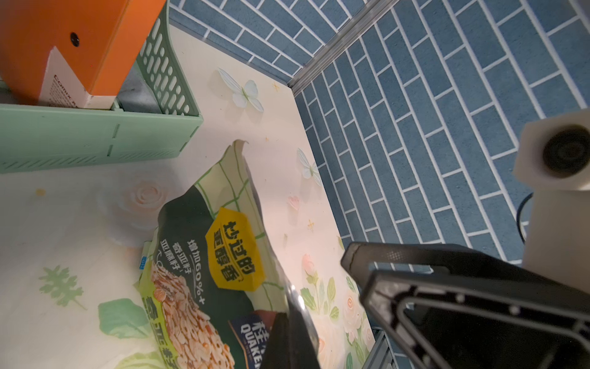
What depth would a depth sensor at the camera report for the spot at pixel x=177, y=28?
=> 37.9 centimeters
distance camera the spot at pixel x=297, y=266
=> 40.8 centimeters
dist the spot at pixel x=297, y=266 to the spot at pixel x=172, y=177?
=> 26.6 centimeters
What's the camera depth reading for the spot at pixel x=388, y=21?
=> 49.4 centimeters
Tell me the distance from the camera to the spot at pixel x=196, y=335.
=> 14.0 centimeters
